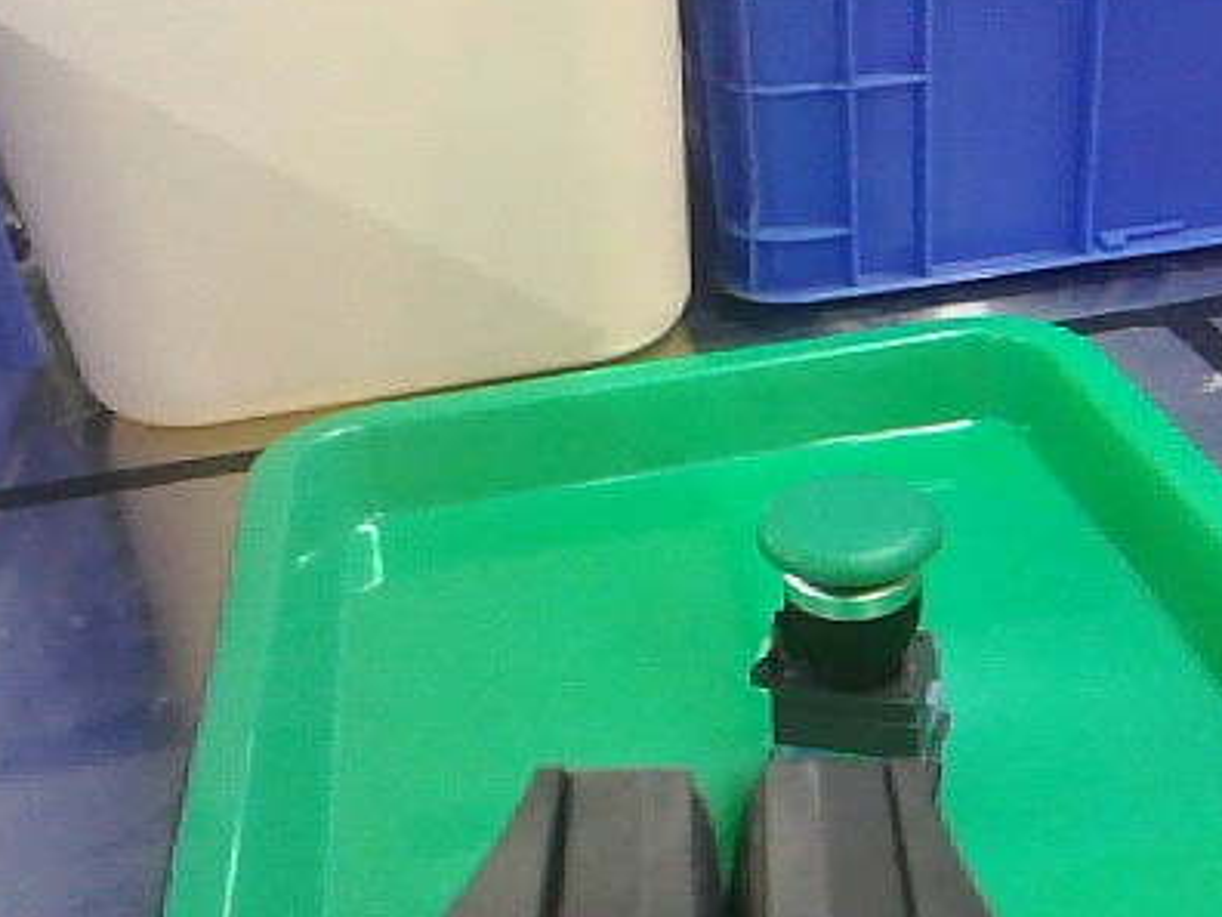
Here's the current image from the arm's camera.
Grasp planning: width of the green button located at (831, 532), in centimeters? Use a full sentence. A gripper closing on the green button located at (831, 532) needs an opening of about 3.6 centimeters.
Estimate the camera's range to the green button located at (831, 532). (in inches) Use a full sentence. The green button located at (831, 532) has a depth from the camera of 11.9 inches.
